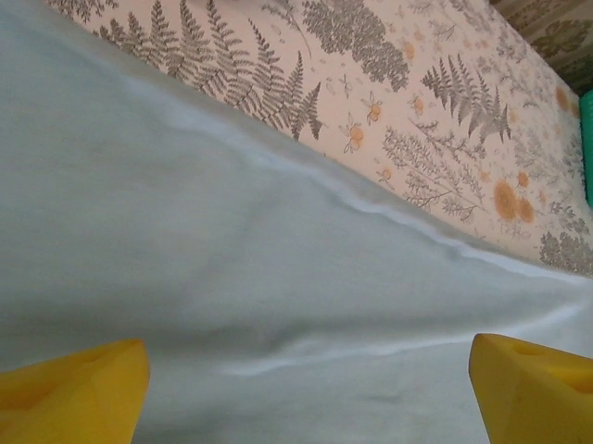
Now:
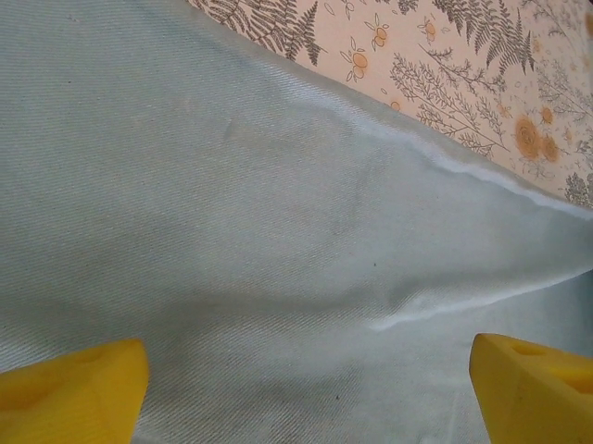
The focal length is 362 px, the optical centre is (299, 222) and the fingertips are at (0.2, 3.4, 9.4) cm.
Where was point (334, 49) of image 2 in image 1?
[333, 124]
